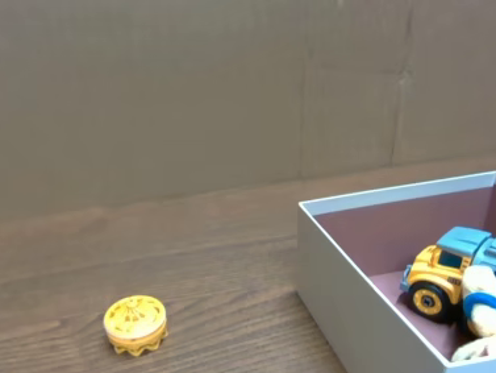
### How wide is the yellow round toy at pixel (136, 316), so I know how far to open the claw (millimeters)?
~49 mm

